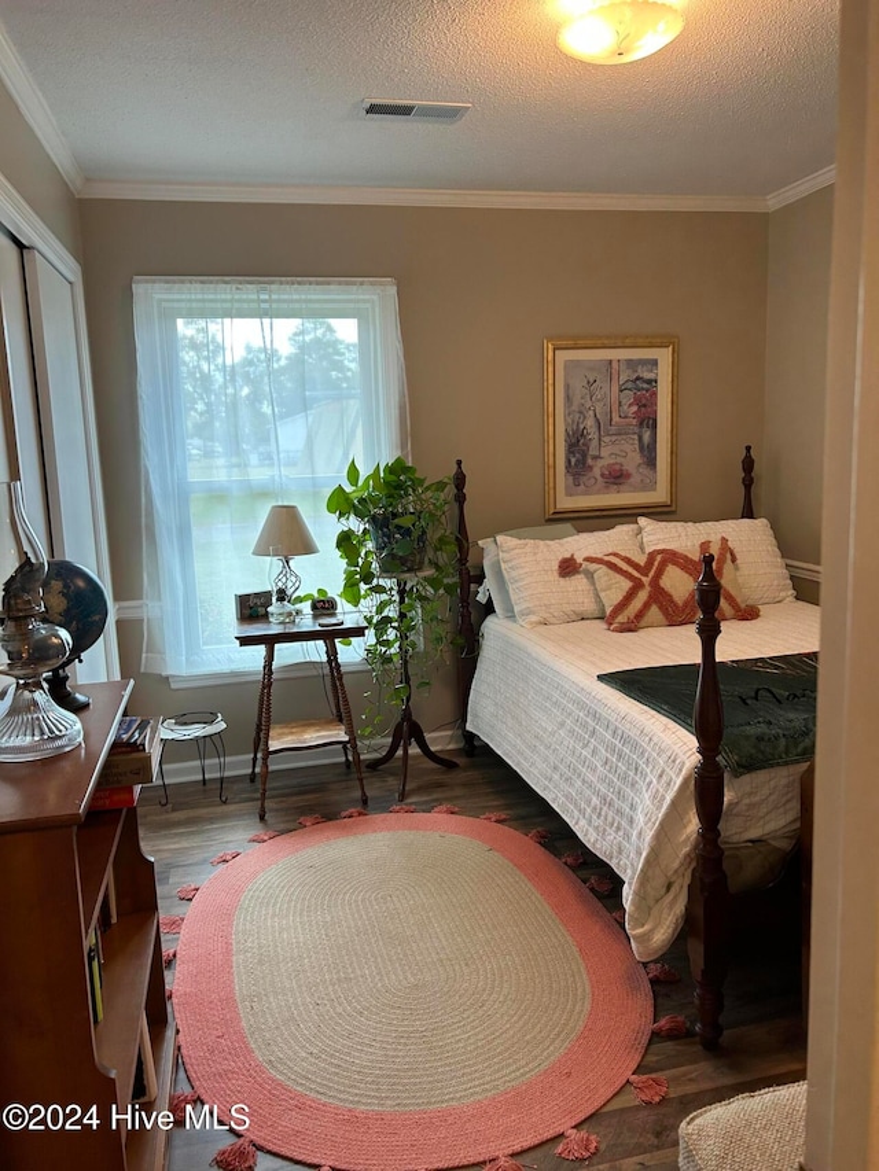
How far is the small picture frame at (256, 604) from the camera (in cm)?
365.3
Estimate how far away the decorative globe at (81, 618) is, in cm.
181.7
